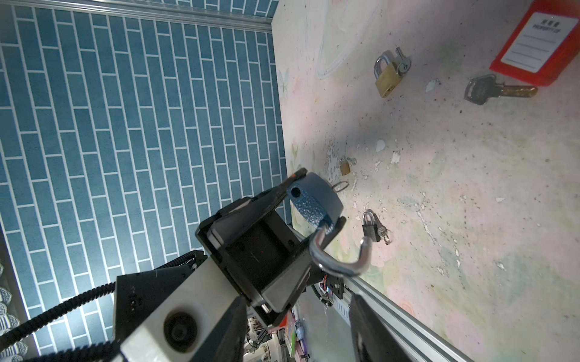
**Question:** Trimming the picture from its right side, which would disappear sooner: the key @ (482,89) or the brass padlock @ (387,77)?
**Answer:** the key

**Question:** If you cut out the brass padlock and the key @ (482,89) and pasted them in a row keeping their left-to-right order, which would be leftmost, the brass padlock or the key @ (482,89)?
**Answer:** the brass padlock

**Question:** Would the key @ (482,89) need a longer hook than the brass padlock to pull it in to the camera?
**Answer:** no

